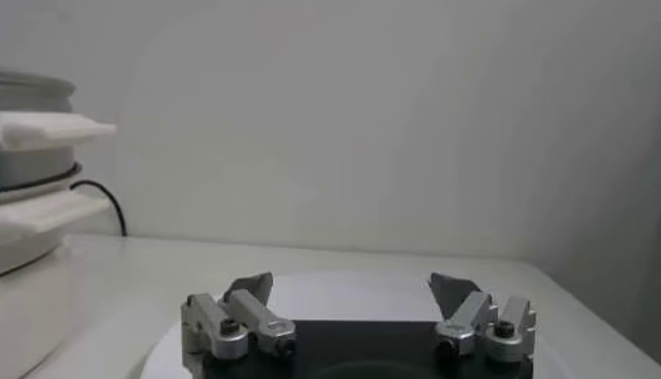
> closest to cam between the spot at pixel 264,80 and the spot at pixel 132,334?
spot at pixel 132,334
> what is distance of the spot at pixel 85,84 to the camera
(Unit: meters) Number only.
0.610
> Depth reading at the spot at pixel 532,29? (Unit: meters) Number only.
0.574
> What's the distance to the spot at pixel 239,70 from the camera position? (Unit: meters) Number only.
0.596
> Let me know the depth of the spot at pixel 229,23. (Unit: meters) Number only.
0.585
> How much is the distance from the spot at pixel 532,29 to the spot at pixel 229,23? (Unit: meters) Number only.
0.429
